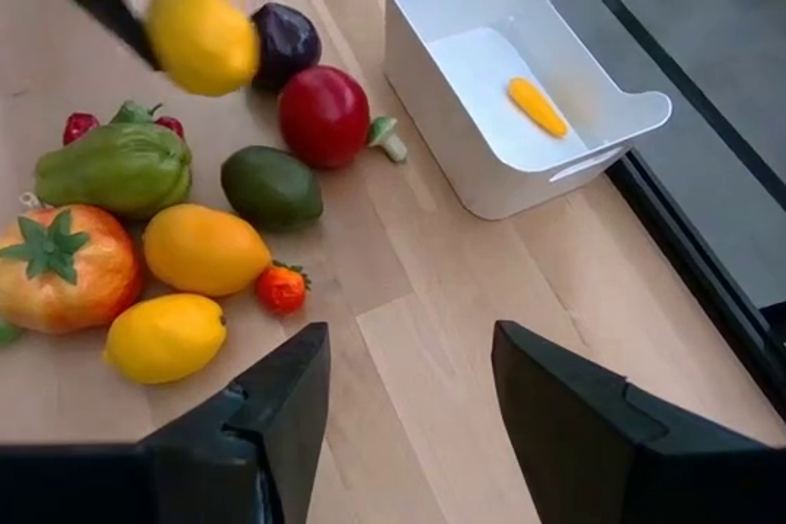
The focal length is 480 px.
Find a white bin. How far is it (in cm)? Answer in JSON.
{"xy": [463, 44], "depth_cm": 43.0}
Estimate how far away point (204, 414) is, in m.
0.065
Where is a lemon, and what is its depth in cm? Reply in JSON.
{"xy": [166, 336], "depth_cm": 26.6}
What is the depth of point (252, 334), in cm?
31.8
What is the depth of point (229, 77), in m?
0.239
